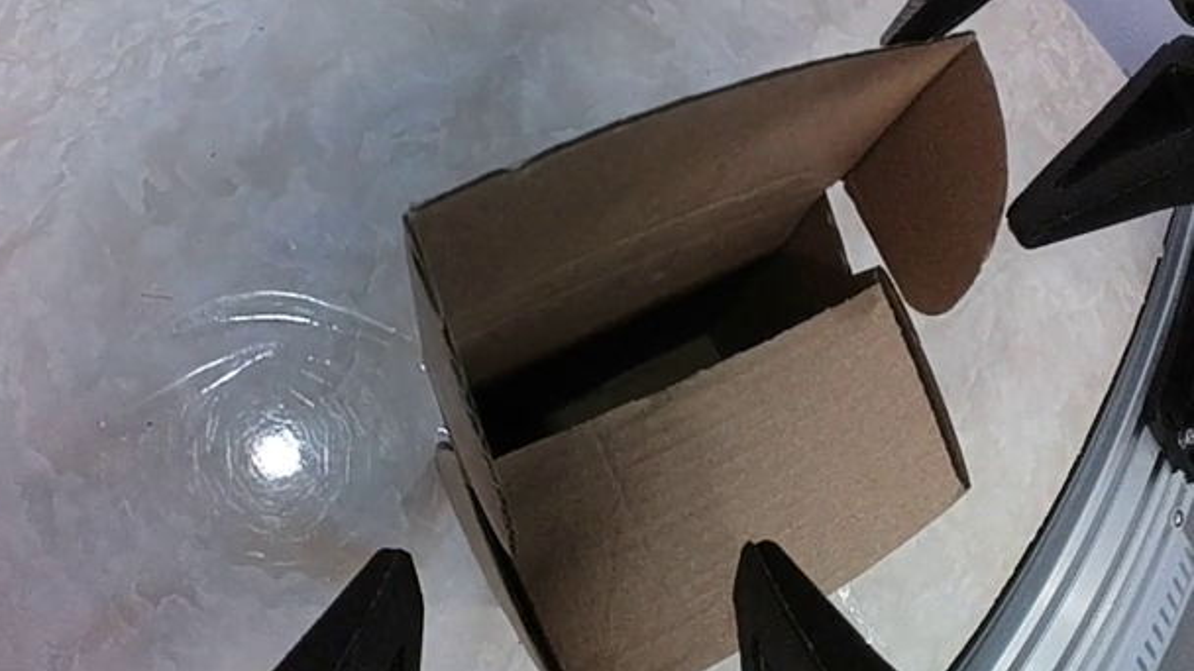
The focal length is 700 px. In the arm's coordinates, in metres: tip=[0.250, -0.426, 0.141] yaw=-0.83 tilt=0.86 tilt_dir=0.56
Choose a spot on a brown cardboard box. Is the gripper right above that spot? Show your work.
Brown cardboard box: pixel (597, 454)
Spot straight below the gripper: (542, 562)
Error right in the image ≈ 0.011 m
Error up in the image ≈ 0.021 m
Image right, in the arm's axes = (cos(yaw), sin(yaw)) = (cos(-0.83), sin(-0.83)) = (0.675, -0.738)
Image up, in the arm's axes = (-sin(yaw), cos(yaw)) = (0.738, 0.675)
Move = error right * image right + error up * image up = 0.011 * (0.675, -0.738) + 0.021 * (0.738, 0.675) = (0.023, 0.006) m
New position = tip + move = (0.250, -0.426) + (0.023, 0.006) = (0.273, -0.420) m
Distance to move = sqrt(0.023^2 + 0.006^2) = 0.024 m
Lined up (within 0.02 m)? 0.024 >= 0.02, so no
